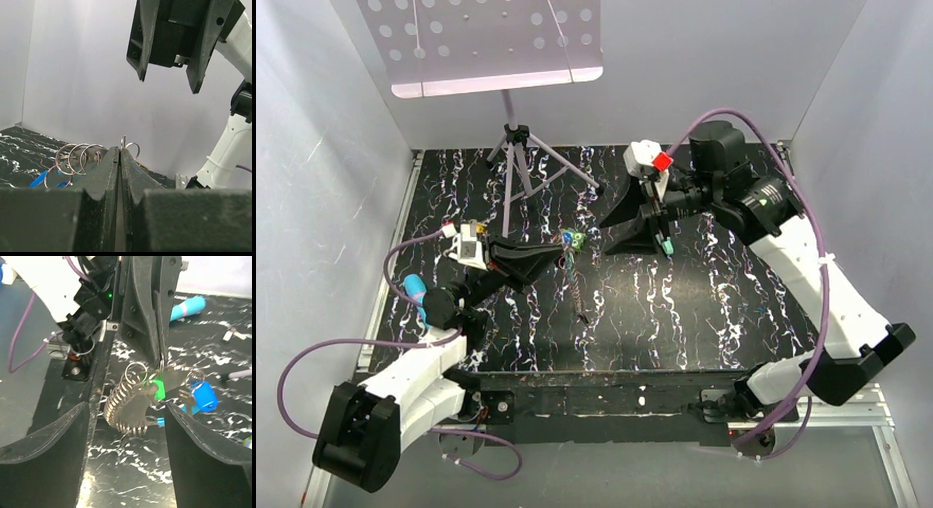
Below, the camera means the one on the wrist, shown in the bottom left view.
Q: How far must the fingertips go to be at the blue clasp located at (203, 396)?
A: 13 cm
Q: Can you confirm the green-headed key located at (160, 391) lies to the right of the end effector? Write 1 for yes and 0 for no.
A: 1
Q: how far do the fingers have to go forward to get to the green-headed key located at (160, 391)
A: 6 cm
